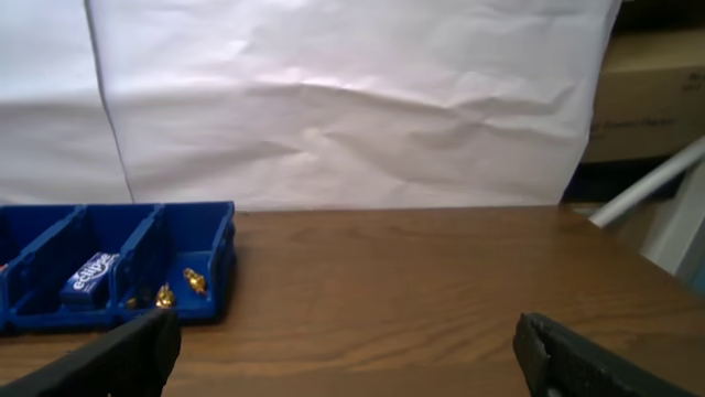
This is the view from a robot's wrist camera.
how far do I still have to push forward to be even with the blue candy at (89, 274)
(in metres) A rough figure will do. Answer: The blue candy at (89, 274) is 0.23 m ahead.
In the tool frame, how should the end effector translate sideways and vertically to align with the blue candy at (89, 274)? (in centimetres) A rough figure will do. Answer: Go 29 cm to the left and 19 cm down.
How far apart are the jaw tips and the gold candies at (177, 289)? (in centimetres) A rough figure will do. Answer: I estimate 42 cm.
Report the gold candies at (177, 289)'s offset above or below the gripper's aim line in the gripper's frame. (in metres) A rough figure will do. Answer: Move the gripper 0.24 m down.
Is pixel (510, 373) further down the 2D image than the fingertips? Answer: Yes.
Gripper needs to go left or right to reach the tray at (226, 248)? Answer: That's left.
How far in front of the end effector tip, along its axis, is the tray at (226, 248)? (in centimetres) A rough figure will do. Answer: Looks like 29 cm.
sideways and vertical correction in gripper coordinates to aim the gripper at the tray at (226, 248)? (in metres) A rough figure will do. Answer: Aligning the claw with the tray at (226, 248) in the tool frame takes 0.16 m to the left and 0.19 m down.
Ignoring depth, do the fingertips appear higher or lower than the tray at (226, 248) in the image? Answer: In the image, the fingertips appear lower than the tray at (226, 248).
